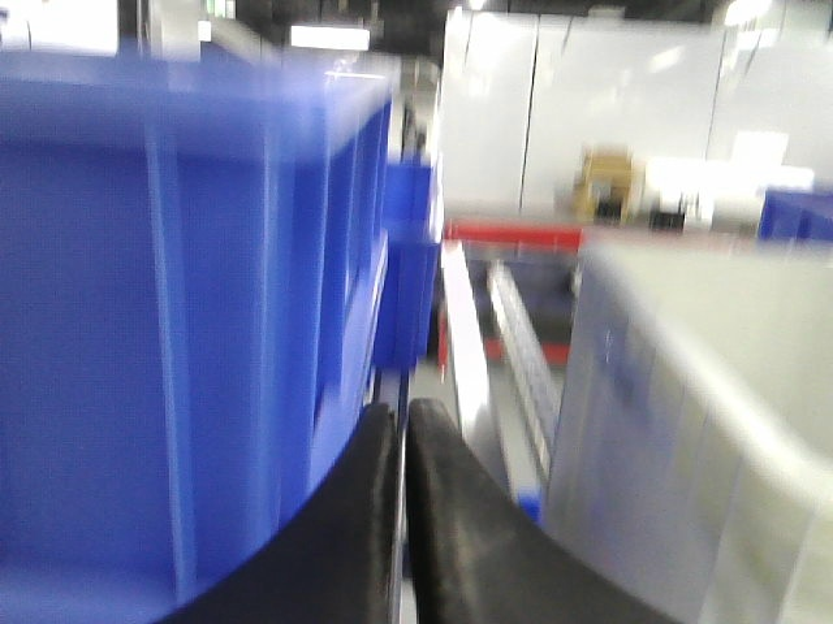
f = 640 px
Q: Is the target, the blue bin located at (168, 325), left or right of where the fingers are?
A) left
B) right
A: A
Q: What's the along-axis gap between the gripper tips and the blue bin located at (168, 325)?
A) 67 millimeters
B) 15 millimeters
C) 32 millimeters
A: A
